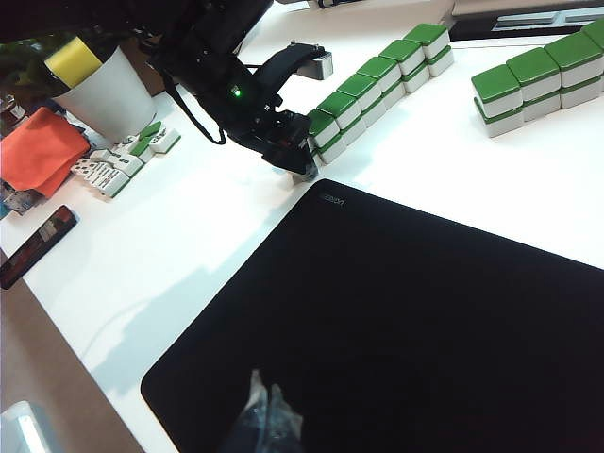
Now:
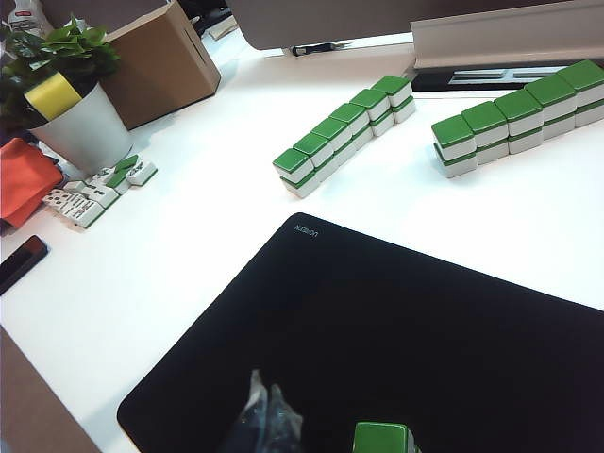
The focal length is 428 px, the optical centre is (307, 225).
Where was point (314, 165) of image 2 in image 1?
[340, 127]
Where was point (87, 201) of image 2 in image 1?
[112, 170]
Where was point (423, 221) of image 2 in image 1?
[460, 186]
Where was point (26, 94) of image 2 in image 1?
[46, 61]
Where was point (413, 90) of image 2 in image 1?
[451, 39]
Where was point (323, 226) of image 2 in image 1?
[349, 194]
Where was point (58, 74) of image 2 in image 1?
[76, 38]
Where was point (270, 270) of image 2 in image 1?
[293, 241]
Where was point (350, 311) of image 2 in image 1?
[378, 286]
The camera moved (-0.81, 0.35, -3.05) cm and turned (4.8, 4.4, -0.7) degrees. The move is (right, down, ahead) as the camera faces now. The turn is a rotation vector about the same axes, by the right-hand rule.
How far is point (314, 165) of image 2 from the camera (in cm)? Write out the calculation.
Match in image 1: (340, 127)
Lens distortion: small
Corrected for the turn = (340, 127) rotated by (-4.8, -4.4, 0.7) degrees = (308, 165)
Disparity in x = 308 - 314 = -6 px, too small to triangulate
Depth ~ 53.2 cm
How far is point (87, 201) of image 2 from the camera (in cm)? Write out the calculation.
Match in image 1: (112, 170)
Lens distortion: small
Corrected for the turn = (112, 170) rotated by (-4.8, -4.4, 0.7) degrees = (73, 202)
Disparity in x = 73 - 87 = -14 px
Pixels from centre = 73 - 307 = -234 px
Depth = (focal length * move right - pixels from centre * move ahead) / disparity = (428 * (-0.81) - (-234) * (-3.05)) / (-14) = (-346.68 - 713.7) / (-14) = -1060.38 / (-14) = 75.7 cm
